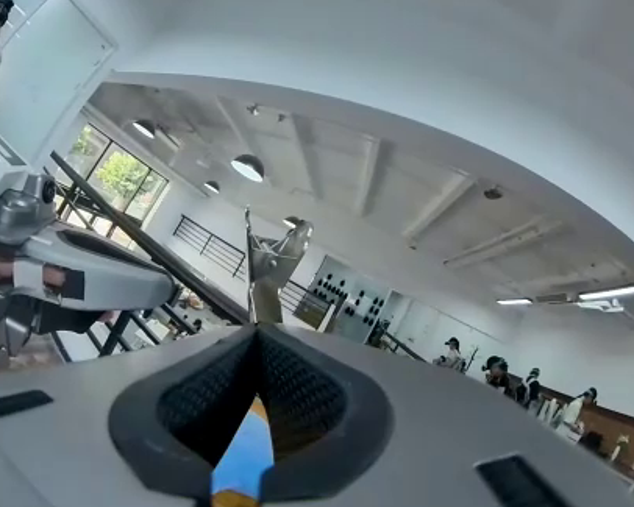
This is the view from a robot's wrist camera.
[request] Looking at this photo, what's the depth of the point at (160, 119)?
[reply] 460.0 cm.
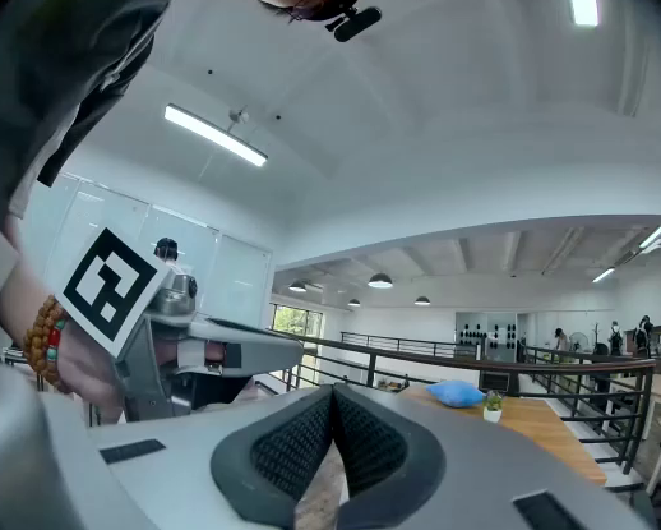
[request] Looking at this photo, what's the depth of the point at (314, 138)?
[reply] 279.5 cm.
